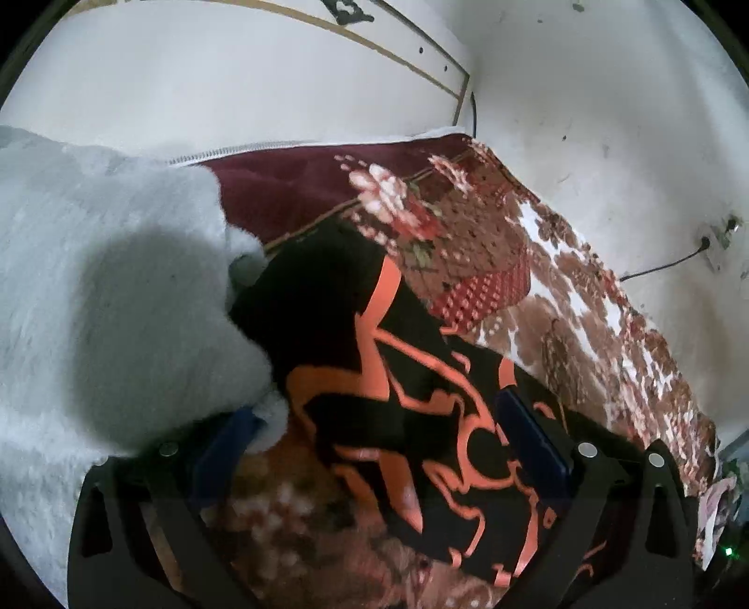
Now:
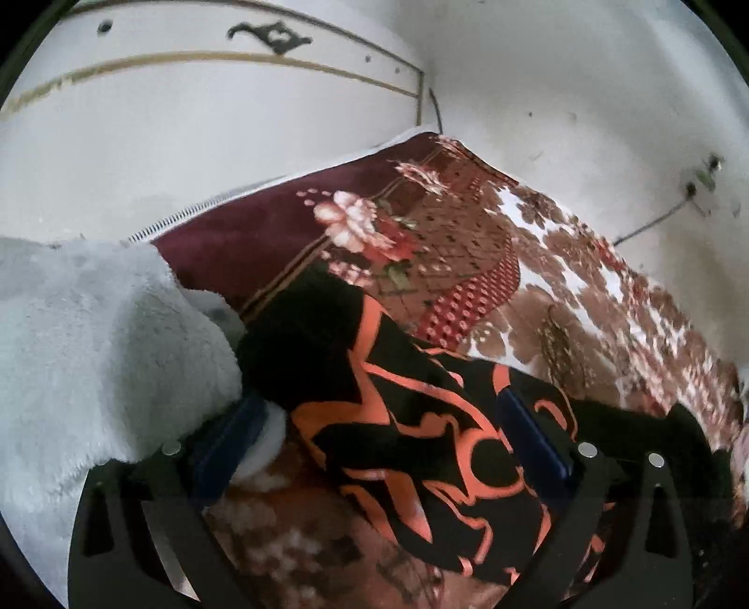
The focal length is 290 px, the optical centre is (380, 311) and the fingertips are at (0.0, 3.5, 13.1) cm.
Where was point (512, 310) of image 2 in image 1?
[520, 313]
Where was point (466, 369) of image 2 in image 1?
[475, 355]
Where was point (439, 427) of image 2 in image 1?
[447, 404]
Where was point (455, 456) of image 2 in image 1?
[456, 439]
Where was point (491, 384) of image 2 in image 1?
[496, 375]
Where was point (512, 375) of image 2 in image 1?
[516, 370]
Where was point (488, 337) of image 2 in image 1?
[497, 331]
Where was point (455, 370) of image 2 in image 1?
[465, 354]
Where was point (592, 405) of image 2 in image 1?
[583, 418]
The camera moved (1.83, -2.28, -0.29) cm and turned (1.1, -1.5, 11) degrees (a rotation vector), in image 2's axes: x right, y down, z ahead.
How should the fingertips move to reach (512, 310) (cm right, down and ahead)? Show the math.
In image 1: (520, 313)
Lens distortion: too large to triangulate
Estimated depth: about 31.9 cm
Right of the camera: about 15.7 cm
Down from the camera: about -0.2 cm
From the fingertips = (right, down, depth) - fingertips = (15.7, -0.2, 31.9) - (0.0, 3.5, 13.1) = (15.7, -3.7, 18.8) cm
Would closing now pinch that exact spot? no
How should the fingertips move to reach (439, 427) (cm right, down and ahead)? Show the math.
In image 1: (447, 404)
Lens distortion: too large to triangulate
Estimated depth: about 15.7 cm
Right of the camera: about 3.4 cm
Down from the camera: about 6.7 cm
From the fingertips = (right, down, depth) - fingertips = (3.4, 6.7, 15.7) - (0.0, 3.5, 13.1) = (3.4, 3.2, 2.6) cm
Would closing now pinch that exact spot? no
